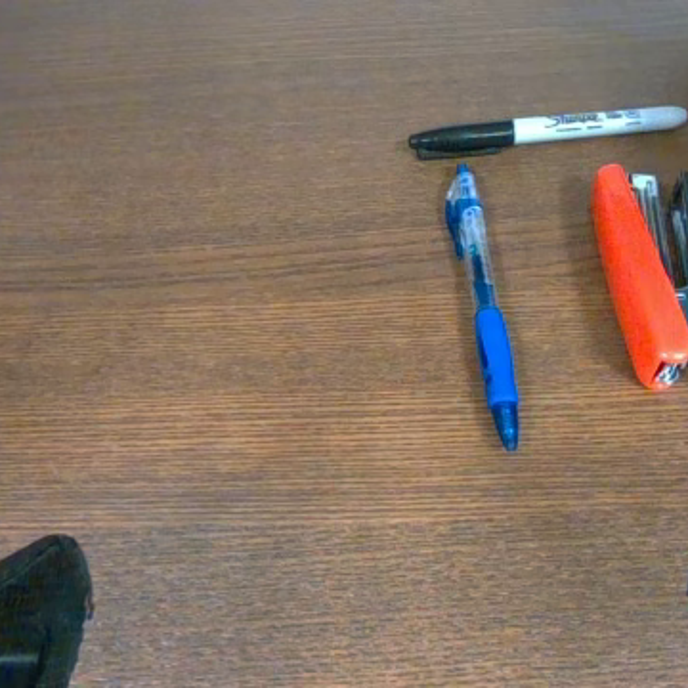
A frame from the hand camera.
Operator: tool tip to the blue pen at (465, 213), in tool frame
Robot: right by 1.2 inches, up by 0.2 inches and forward by 7.8 inches
